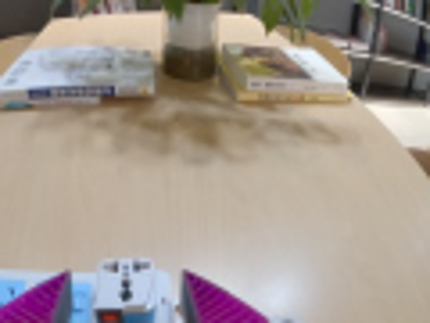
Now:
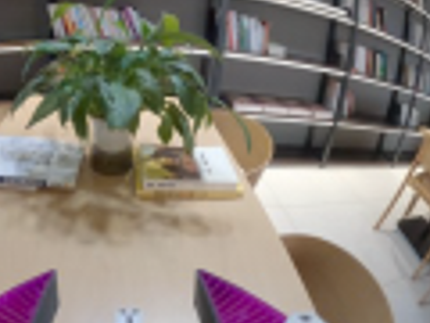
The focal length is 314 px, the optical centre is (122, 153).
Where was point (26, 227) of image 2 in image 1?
[98, 151]
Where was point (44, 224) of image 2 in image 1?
[124, 143]
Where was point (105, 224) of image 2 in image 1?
[214, 135]
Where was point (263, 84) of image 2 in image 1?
hidden
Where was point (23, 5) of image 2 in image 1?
out of view
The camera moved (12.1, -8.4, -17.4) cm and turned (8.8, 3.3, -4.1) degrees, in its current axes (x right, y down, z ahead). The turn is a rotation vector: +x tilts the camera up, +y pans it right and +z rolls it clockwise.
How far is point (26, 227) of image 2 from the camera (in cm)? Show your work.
Same point in image 1: (98, 151)
Lens distortion: too large to triangulate
Depth ≈ 54.2 cm
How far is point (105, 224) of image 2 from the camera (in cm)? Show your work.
Same point in image 1: (214, 135)
Lens distortion: small
Corrected for the turn = (214, 135) rotated by (-8.8, -3.3, 4.1) degrees = (194, 189)
Shift in x = 194 - 105 = 89 px
Pixels from centre = 194 - 122 = 72 px
Depth = (focal length × move right - pixels from centre × move ahead) / shift = (314 × 12.1 - 72 × (-17.4)) / 89 = (3799.4 - (-1252.8)) / 89 = 5052.2 / 89 = 56.8 cm
